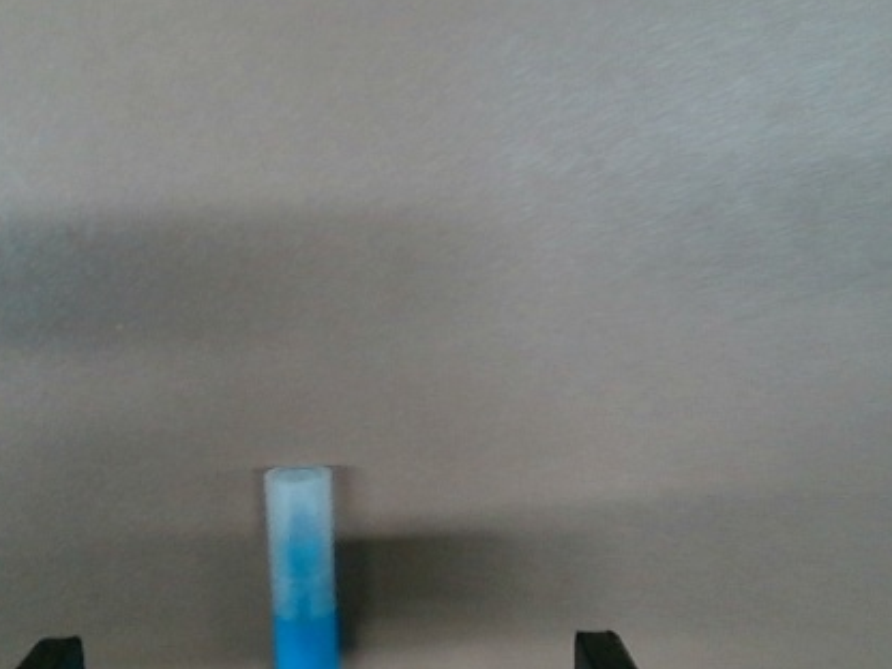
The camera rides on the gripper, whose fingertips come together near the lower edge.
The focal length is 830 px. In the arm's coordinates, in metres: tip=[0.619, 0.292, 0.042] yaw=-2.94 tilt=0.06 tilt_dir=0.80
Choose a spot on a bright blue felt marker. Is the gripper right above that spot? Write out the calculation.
Bright blue felt marker: at (299, 492)
Spot straight below the gripper: (351, 558)
Offset right in the image ~ -0.012 m
Offset up in the image ~ 0.019 m
Image right, in the arm's axes = (cos(yaw), sin(yaw)) = (cos(-2.94), sin(-2.94)) = (-0.980, -0.200)
Image up, in the arm's axes = (-sin(yaw), cos(yaw)) = (0.200, -0.980)
Move = offset right * image right + offset up * image up = -0.012 * (-0.980, -0.200) + 0.019 * (0.200, -0.980) = (0.016, -0.016) m
New position = tip + move = (0.619, 0.292) + (0.016, -0.016) = (0.635, 0.276) m
Distance to move = sqrt(0.016**2 + (-0.016)**2) = 0.023 m
Lined up (within 0.02 m)? 0.023 >= 0.02, so no
